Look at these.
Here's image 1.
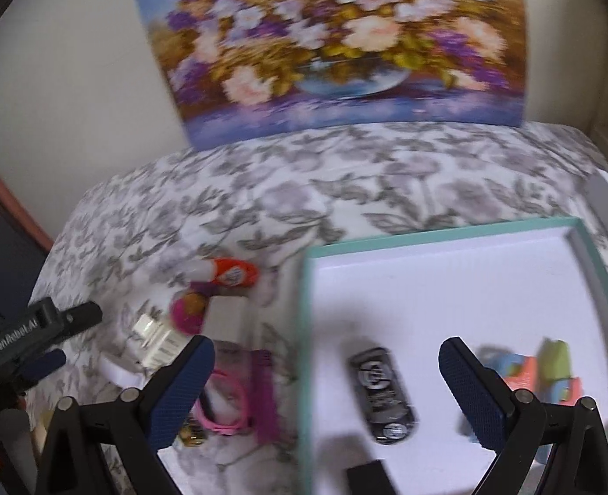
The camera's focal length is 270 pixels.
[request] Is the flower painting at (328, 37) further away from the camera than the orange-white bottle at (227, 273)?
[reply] Yep
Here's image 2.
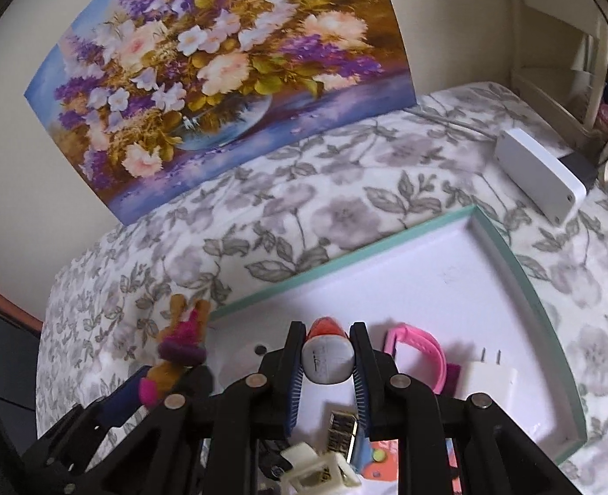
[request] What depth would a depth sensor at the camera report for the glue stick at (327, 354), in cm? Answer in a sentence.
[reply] Seen from the camera, the glue stick at (327, 354) lies at a depth of 9.6 centimetres.
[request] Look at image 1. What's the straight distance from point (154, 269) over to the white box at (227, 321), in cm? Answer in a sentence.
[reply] A straight line from point (154, 269) to the white box at (227, 321) would be 16.3 centimetres long.
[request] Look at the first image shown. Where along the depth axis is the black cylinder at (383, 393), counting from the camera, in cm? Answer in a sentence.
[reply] The black cylinder at (383, 393) appears at a camera distance of 14.9 centimetres.
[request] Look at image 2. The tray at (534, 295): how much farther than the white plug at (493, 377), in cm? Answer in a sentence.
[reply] The camera's distance to the tray at (534, 295) is greater than its distance to the white plug at (493, 377) by 2.4 centimetres.
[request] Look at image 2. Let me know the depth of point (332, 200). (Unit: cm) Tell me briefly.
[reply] The camera sees point (332, 200) at a depth of 30.0 centimetres.
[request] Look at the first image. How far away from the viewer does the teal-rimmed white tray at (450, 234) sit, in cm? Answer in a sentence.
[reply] The z-distance from the camera to the teal-rimmed white tray at (450, 234) is 20.8 centimetres.
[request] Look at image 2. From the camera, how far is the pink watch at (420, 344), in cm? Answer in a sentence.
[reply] The pink watch at (420, 344) lies at roughly 18.2 centimetres from the camera.
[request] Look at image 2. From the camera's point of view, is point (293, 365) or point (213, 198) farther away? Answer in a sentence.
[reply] Of point (213, 198) and point (293, 365), the more distant from the viewpoint is point (213, 198).
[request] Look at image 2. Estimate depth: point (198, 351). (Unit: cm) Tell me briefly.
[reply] The z-distance from the camera to point (198, 351) is 13.7 centimetres.
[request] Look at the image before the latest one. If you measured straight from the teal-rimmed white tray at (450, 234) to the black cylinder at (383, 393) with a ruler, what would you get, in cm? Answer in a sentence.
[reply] As the crow flies, the teal-rimmed white tray at (450, 234) to the black cylinder at (383, 393) is 14.2 centimetres.
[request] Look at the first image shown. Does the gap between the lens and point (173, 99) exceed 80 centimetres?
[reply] Nope
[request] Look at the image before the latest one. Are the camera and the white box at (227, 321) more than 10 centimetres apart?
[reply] Yep
